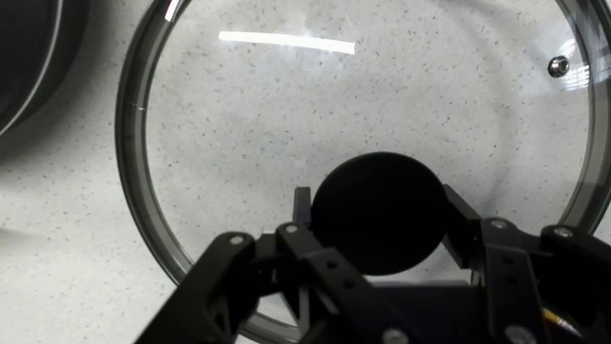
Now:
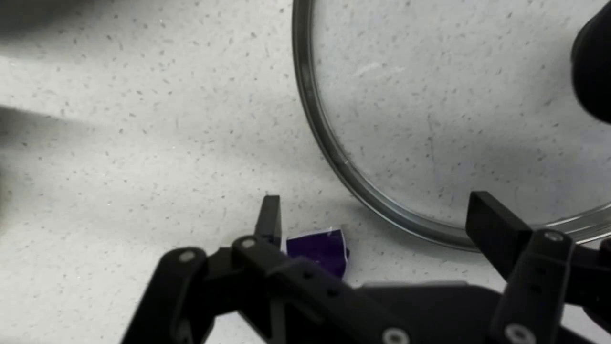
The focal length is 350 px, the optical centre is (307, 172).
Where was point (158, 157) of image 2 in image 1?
[68, 250]
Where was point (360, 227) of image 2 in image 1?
hidden
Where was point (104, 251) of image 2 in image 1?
[19, 322]
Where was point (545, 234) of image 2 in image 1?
on the gripper
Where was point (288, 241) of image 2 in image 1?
hidden
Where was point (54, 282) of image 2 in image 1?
out of view
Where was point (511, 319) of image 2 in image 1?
on the gripper
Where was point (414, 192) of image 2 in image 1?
hidden
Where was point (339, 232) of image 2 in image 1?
hidden
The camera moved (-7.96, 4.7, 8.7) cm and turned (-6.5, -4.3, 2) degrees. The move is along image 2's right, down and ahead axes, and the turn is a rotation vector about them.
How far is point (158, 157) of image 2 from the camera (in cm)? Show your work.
Same point in image 1: (68, 250)
Lens distortion: small
With the camera's turn undone = (68, 250) rotated by (6.5, 4.3, -2) degrees = (111, 214)
Disparity in y = 214 − 157 = 57 px
Pixels from centre = 214 − 172 = 42 px
Depth = (focal length × move down − pixels from centre × move ahead) ÷ disparity = (350 × 4.7 − 42 × 8.7) ÷ 57 = (1645 − 365.4) ÷ 57 = 1279.6 ÷ 57 = 22.4 cm
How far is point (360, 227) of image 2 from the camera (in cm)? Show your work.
Same point in image 1: hidden, so can't triangulate
Estimated depth ≈ 24.9 cm
